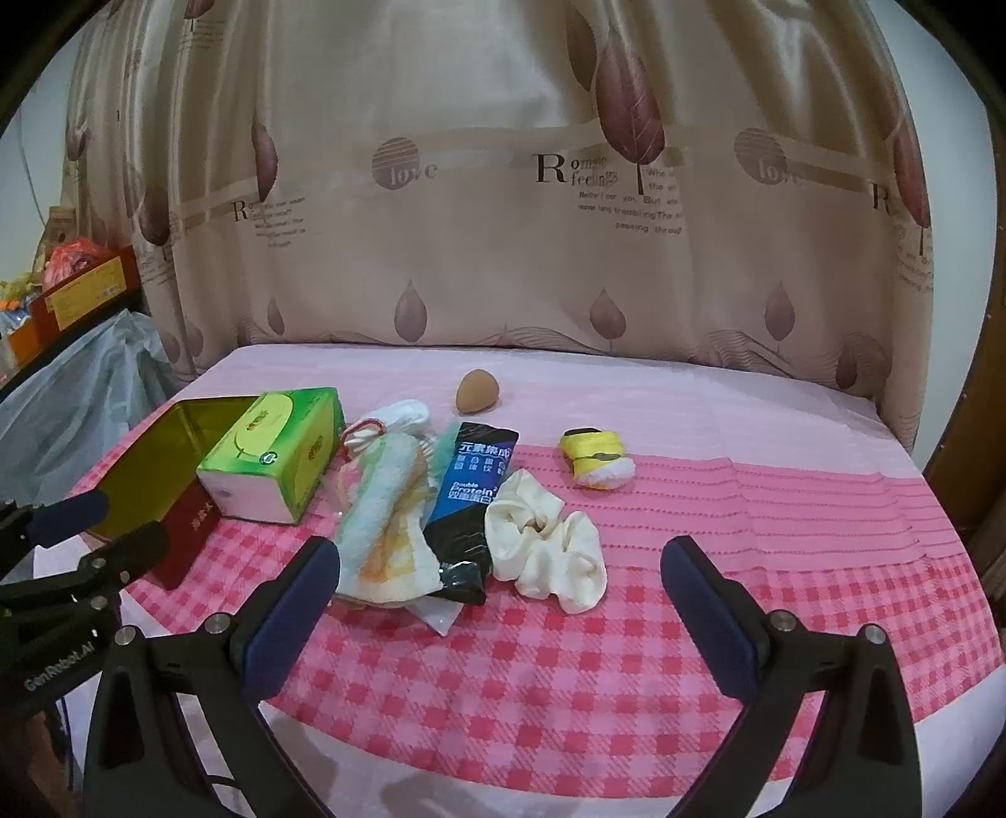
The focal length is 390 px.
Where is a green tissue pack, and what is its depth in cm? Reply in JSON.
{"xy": [263, 470], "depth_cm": 25.6}
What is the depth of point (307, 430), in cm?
30.6
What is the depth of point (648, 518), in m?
0.289
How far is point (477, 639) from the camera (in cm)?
21.0
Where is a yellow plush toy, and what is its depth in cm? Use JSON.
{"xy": [598, 458], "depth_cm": 30.4}
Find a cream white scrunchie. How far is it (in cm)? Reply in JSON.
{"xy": [550, 555], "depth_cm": 22.4}
